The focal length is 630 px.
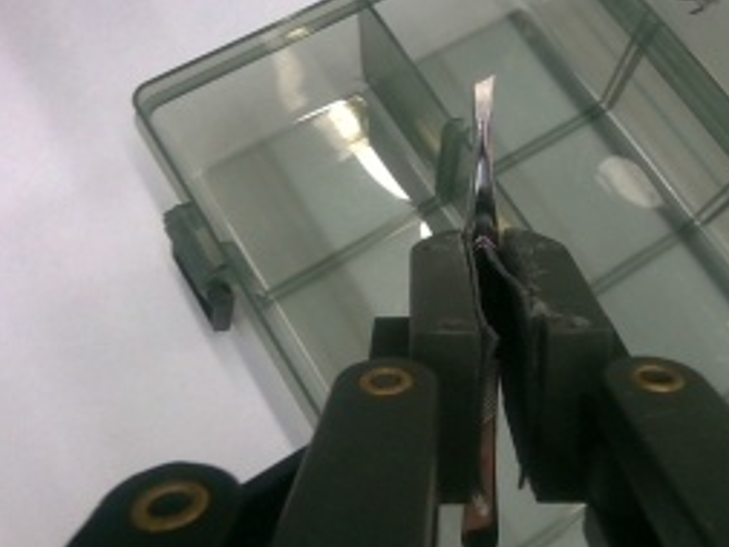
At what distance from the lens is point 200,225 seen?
0.498ft

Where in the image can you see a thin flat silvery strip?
(482, 139)

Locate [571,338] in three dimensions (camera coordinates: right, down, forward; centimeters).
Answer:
(2.7, 0.8, 7.7)

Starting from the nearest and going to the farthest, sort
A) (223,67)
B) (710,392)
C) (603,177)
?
(710,392) → (223,67) → (603,177)

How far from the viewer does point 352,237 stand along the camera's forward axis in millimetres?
189

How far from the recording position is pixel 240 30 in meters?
0.22

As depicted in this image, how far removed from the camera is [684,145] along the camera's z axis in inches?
7.16

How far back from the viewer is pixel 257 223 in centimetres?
19.3

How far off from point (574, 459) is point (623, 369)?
0.59 inches

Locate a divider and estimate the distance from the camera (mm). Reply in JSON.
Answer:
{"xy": [396, 70], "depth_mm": 173}

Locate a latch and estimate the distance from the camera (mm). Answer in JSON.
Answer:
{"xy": [194, 263], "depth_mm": 155}

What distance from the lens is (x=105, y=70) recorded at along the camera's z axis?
0.702 ft

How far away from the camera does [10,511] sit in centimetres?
17.1

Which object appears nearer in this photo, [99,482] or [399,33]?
[99,482]

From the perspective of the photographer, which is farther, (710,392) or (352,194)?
(352,194)

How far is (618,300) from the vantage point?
0.587 ft

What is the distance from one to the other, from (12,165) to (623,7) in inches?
7.39

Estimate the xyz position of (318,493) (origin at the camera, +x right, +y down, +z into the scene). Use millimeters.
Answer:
(-4, 20, 58)

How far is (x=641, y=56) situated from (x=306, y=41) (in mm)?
95

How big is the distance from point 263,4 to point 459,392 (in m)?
0.18
